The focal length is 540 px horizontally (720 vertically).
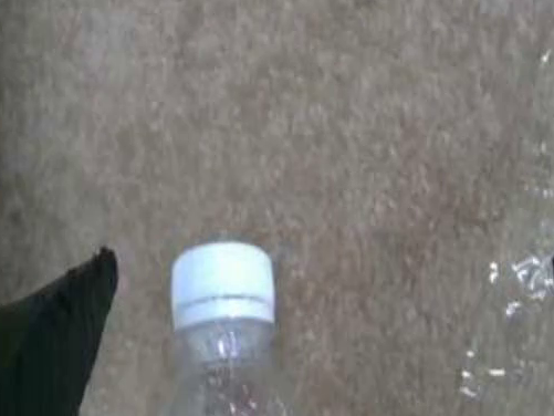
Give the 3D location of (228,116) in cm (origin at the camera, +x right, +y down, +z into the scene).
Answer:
(-1.9, -2.7, 21.8)

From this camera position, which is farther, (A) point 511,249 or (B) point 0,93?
(B) point 0,93

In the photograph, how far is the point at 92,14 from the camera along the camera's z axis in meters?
0.246

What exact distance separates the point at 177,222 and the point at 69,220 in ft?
0.161

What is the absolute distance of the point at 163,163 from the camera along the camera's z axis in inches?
8.70

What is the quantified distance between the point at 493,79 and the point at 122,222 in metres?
0.147

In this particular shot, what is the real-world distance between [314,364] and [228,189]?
0.200ft

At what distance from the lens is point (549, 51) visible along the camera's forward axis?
0.189 m

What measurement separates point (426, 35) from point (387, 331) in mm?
83

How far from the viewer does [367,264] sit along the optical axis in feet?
0.622

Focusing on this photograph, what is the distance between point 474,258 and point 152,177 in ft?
0.412

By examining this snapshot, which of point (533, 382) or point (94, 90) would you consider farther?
point (94, 90)

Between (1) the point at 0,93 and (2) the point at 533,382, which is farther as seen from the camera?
(1) the point at 0,93

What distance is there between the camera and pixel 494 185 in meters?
0.184

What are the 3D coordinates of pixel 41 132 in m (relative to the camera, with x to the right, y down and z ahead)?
(-0.102, -0.024, 0.240)

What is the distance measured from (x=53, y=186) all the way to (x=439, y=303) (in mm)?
161

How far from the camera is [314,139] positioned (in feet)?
0.674

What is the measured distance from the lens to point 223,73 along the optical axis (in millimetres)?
223

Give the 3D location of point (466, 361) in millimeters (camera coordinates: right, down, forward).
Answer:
(62, 38, 174)

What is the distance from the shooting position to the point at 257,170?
20.9cm

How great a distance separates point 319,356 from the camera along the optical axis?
18.7 centimetres
